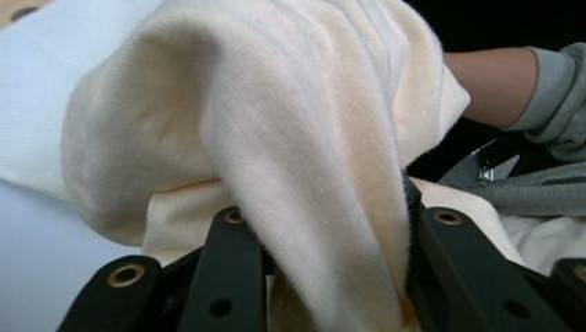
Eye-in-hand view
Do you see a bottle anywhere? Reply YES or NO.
NO.
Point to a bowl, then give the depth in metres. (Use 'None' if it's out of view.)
None
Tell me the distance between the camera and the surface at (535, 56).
0.328m.
